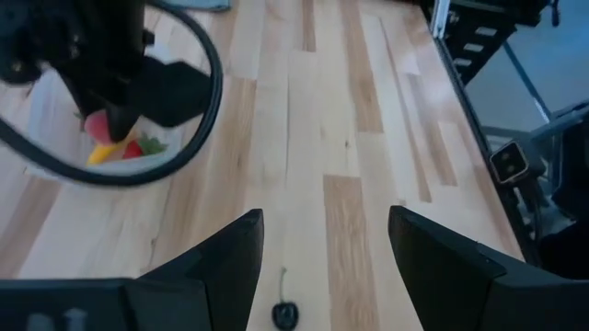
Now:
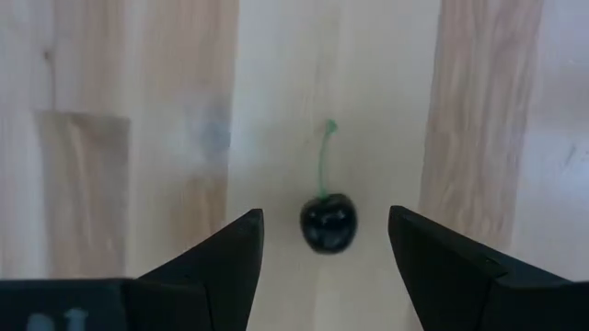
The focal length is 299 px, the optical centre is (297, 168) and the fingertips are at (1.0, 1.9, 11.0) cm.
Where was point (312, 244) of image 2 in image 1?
[278, 326]
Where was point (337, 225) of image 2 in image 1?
[289, 313]
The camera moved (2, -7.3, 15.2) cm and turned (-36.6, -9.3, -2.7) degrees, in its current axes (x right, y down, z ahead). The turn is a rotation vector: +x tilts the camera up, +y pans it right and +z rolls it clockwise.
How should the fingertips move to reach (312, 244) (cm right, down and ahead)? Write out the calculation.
In image 1: (278, 326)
Lens distortion: small
Corrected for the turn = (278, 326) rotated by (36.6, 9.3, 2.7) degrees = (325, 122)
Shift in y = 122 − 244 = -122 px
Pixels from centre = 122 − 168 = -46 px
Depth = (focal length × move down − pixels from centre × move ahead) ÷ shift = (299 × (-7.3) − (-46) × 15.2) ÷ (-122) = (-2182.7 − (-699.2)) ÷ (-122) = -1483.5 ÷ (-122) = 12.2 cm
Right of the camera = (x − centre x) × depth ÷ focal length = (312 − 297) × 12.2 ÷ 299 = 0.6 cm
Down from the camera = (y − centre y) × depth ÷ focal length = (244 − 168) × 12.2 ÷ 299 = 3.1 cm
Offset = (right, down, depth) − fingertips = (0.6, 3.1, 12.2) − (1.0, 1.9, 11.0) = (-0.4, 1.2, 1.2) cm
Between the fingers? maybe
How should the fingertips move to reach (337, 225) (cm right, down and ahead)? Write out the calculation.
In image 1: (289, 313)
Lens distortion: small
Corrected for the turn = (289, 313) rotated by (36.6, 9.3, 2.7) degrees = (336, 112)
Shift in y = 112 − 225 = -113 px
Pixels from centre = 112 − 168 = -56 px
Depth = (focal length × move down − pixels from centre × move ahead) ÷ shift = (299 × (-7.3) − (-56) × 15.2) ÷ (-113) = (-2182.7 − (-851.2)) ÷ (-113) = -1331.5 ÷ (-113) = 11.8 cm
Right of the camera = (x − centre x) × depth ÷ focal length = (337 − 297) × 11.8 ÷ 299 = 1.6 cm
Down from the camera = (y − centre y) × depth ÷ focal length = (225 − 168) × 11.8 ÷ 299 = 2.2 cm
Offset = (right, down, depth) − fingertips = (1.6, 2.2, 11.8) − (1.0, 1.9, 11.0) = (0.6, 0.3, 0.8) cm
Between the fingers? maybe
